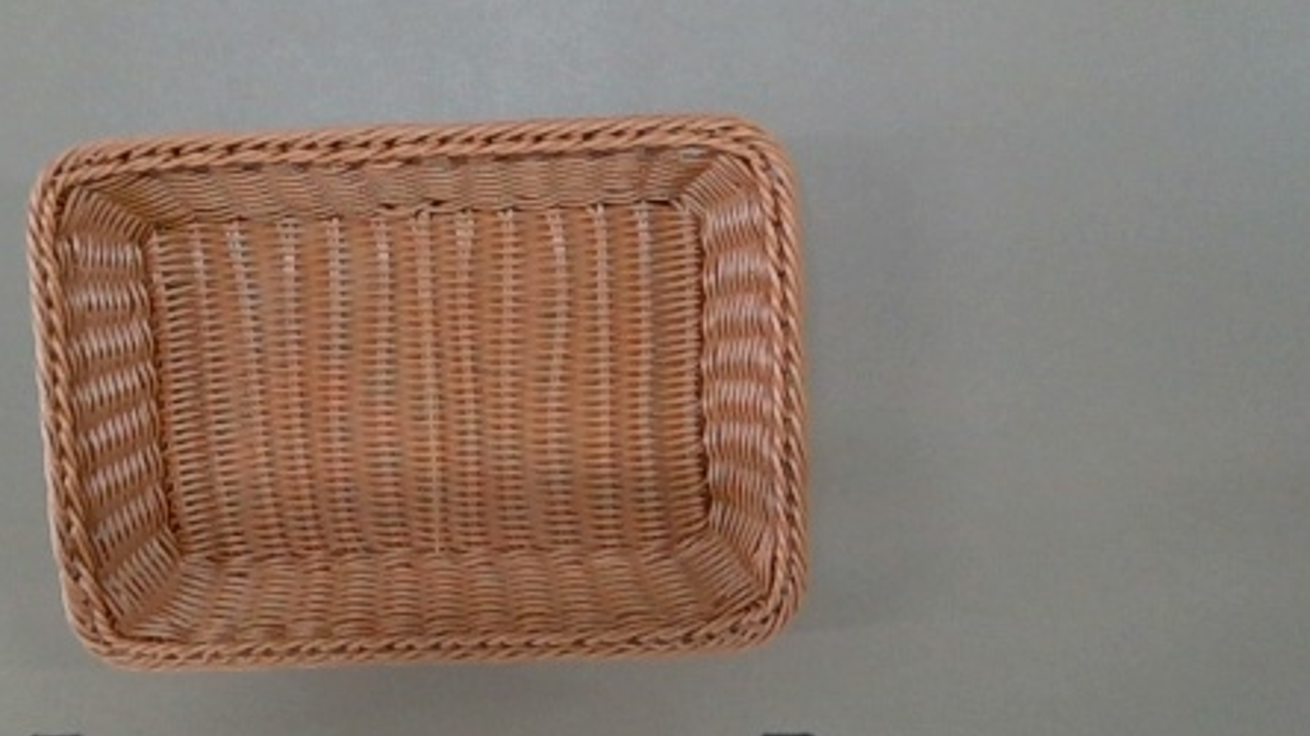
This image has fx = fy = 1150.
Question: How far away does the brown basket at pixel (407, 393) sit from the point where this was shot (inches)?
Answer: 22.4 in

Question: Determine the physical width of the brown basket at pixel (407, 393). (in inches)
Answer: 9.5 in

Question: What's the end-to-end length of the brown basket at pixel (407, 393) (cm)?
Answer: 33.9 cm

